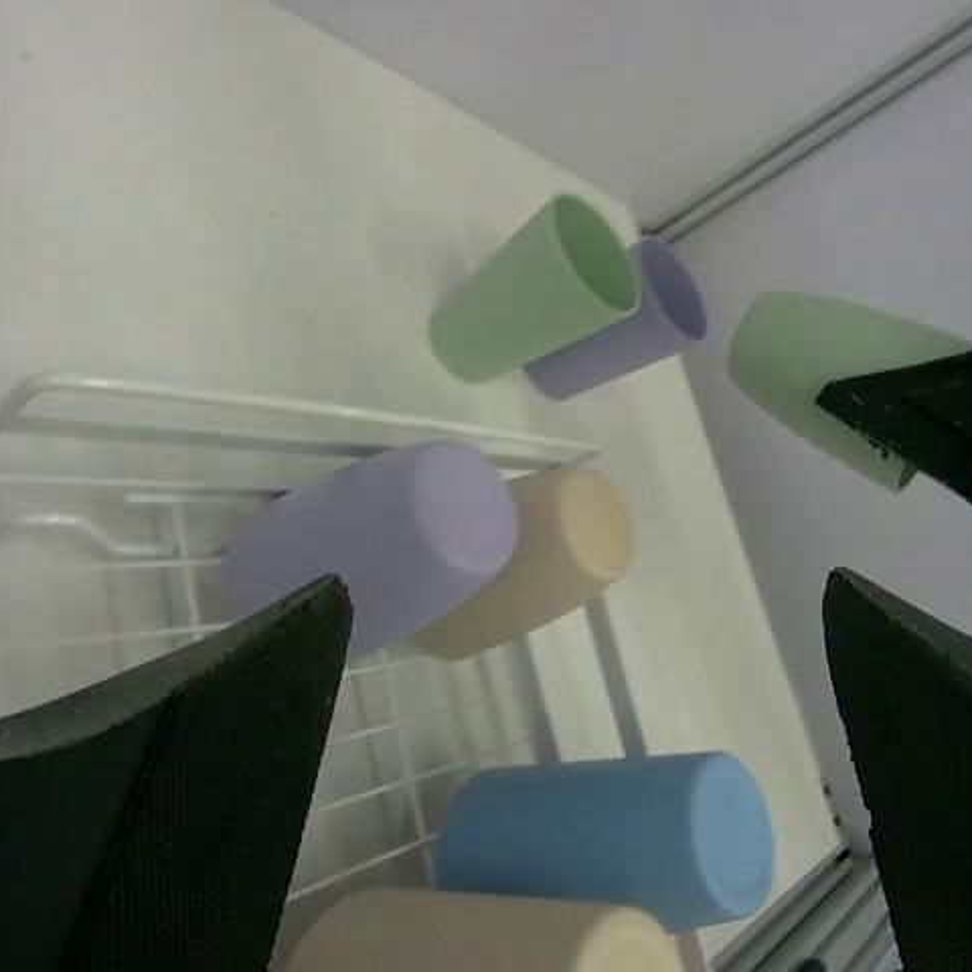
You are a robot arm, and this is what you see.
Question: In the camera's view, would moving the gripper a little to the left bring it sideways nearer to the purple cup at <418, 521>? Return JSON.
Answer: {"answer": "yes"}

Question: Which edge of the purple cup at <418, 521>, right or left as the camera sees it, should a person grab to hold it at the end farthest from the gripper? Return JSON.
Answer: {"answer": "left"}

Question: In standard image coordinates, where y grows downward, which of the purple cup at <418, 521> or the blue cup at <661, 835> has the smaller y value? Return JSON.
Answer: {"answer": "the purple cup"}

